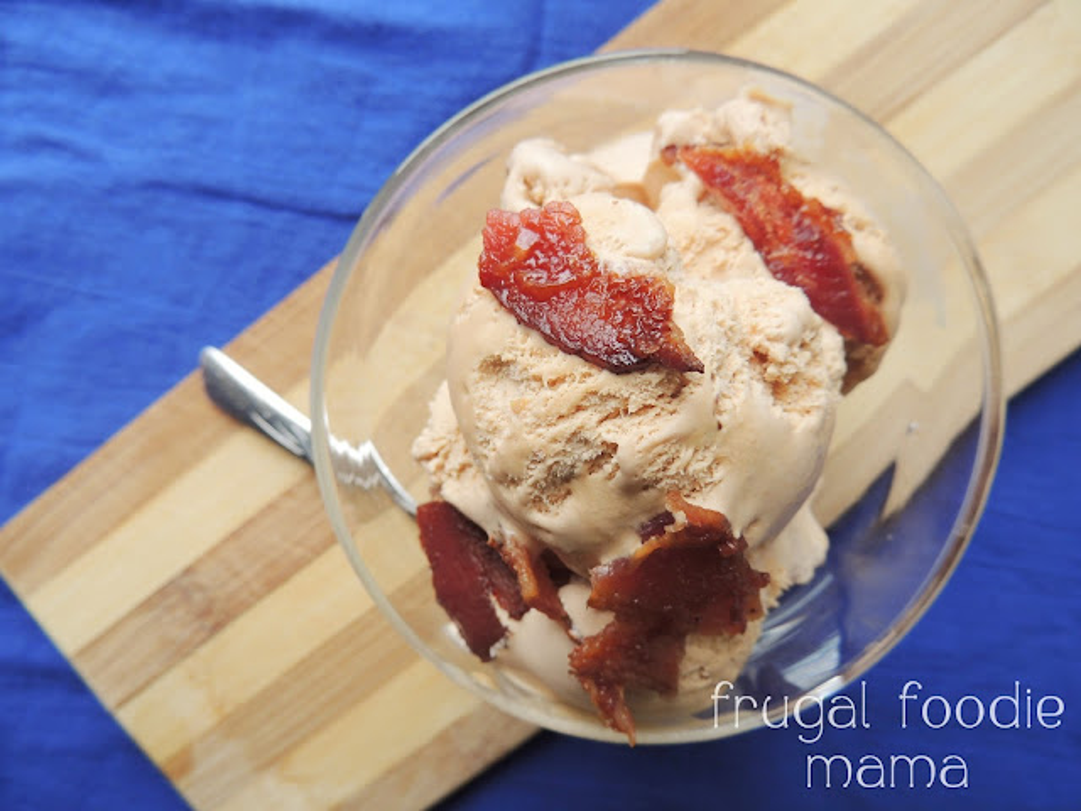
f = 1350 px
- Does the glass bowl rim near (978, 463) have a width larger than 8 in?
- no
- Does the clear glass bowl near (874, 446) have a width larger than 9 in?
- no
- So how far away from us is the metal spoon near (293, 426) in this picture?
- 9.8 in
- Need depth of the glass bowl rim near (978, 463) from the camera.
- 8.8 in
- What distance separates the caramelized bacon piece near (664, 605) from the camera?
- 7.9 in
